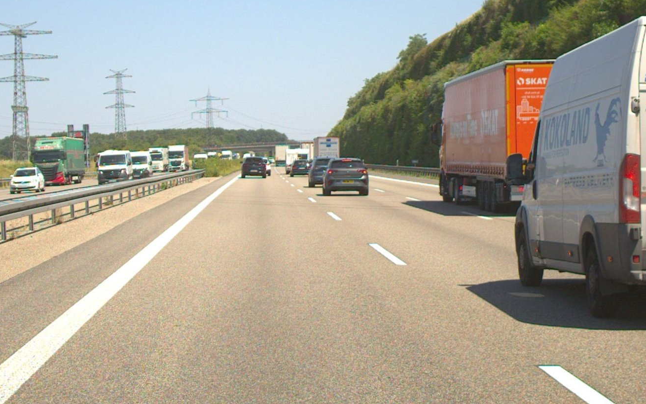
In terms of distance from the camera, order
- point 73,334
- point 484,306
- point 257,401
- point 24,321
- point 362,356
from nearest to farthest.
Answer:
point 257,401 < point 362,356 < point 73,334 < point 24,321 < point 484,306

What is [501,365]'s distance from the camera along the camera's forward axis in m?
12.7

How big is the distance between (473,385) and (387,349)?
211 cm

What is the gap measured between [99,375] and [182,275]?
10.0 meters

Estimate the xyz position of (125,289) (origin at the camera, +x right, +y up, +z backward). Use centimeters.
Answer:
(-229, -101, -1951)

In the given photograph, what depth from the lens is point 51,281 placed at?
20306 millimetres

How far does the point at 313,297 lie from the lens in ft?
61.5

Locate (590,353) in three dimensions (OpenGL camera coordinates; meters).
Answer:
(2.10, -1.18, -13.39)

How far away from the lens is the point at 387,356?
13.2 m

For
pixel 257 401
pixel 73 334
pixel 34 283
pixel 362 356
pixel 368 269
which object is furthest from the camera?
pixel 368 269

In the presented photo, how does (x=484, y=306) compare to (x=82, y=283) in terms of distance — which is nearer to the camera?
(x=484, y=306)

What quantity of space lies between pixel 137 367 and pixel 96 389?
1203 mm

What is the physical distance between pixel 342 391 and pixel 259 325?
4488 millimetres

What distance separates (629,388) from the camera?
11.4 metres

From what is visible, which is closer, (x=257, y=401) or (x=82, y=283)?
(x=257, y=401)

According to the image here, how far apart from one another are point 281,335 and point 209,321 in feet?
4.48

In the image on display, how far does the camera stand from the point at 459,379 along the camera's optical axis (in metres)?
11.8

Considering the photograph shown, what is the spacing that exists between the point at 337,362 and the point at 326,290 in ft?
21.7

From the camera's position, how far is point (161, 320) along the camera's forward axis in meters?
15.9

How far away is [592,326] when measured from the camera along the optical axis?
1551 centimetres

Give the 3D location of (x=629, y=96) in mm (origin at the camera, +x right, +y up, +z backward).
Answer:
(2727, 934, -15139)

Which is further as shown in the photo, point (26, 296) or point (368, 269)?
point (368, 269)

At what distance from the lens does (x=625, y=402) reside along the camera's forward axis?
1070 centimetres
